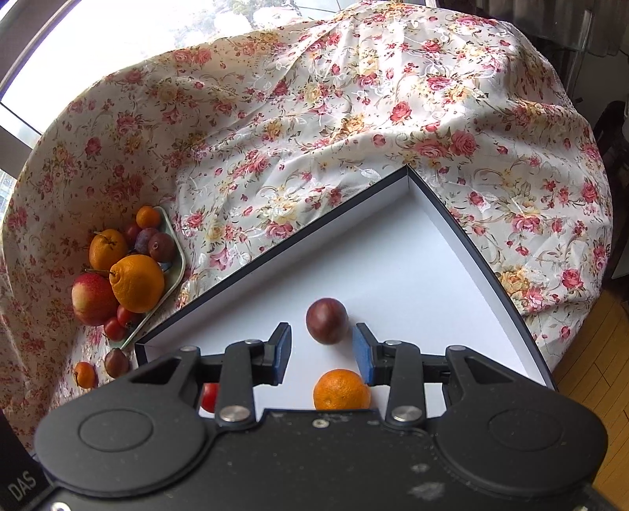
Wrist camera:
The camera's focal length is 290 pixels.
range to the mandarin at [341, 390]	19.0 centimetres.
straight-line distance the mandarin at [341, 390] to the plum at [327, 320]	5.2 centimetres.
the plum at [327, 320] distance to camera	19.0 centimetres.
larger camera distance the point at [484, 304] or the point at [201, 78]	The point at [201, 78].
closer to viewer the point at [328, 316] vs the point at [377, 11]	The point at [328, 316].
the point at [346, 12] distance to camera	32.9 centimetres.
